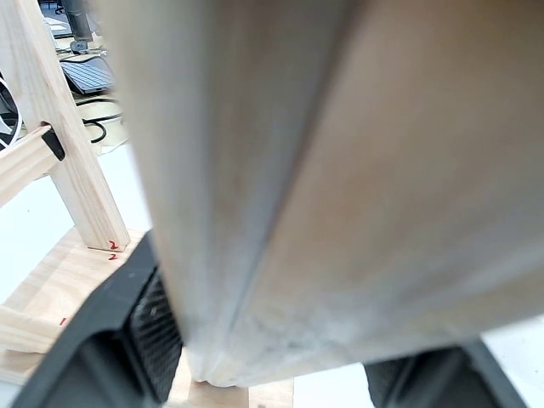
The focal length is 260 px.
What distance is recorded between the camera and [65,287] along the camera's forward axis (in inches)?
8.54

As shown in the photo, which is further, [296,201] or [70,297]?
[70,297]

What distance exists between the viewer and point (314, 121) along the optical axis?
0.127ft

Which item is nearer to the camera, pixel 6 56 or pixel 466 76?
pixel 466 76

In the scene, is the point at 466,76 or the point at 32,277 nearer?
the point at 466,76

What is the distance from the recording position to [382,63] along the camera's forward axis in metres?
0.04

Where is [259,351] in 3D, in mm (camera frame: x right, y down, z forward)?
(-3, 38, 69)

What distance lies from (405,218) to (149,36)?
4.6 centimetres

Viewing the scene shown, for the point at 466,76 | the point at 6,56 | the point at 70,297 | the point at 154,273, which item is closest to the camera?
the point at 466,76

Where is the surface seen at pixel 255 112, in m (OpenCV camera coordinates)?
(-0.002, -0.015, 0.039)

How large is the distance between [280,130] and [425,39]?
2.1 centimetres

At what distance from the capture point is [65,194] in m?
0.21

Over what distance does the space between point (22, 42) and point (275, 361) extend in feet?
0.71

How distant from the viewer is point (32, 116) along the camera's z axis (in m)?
0.17

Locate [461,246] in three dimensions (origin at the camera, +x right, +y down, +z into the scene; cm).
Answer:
(3.1, 0.6, 4.2)

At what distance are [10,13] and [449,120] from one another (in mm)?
238

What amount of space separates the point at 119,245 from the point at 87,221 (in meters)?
0.03

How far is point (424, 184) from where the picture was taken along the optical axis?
39 mm

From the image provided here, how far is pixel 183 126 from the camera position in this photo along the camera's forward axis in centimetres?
4.1

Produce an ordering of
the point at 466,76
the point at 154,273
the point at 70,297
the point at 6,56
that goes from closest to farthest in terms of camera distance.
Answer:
1. the point at 466,76
2. the point at 154,273
3. the point at 6,56
4. the point at 70,297

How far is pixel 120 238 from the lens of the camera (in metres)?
0.24

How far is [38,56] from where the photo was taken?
0.15 meters

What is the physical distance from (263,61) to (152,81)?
1.7 cm
